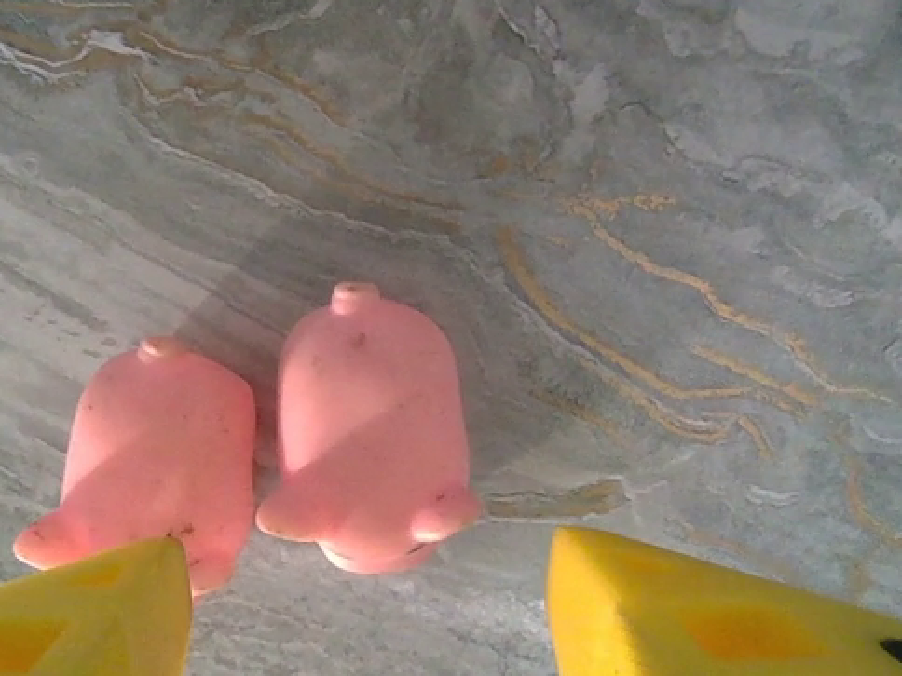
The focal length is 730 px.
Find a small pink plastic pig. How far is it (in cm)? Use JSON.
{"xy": [371, 488], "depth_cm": 10.8}
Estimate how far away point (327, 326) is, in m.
0.109
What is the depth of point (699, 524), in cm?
12.8
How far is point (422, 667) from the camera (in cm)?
13.6
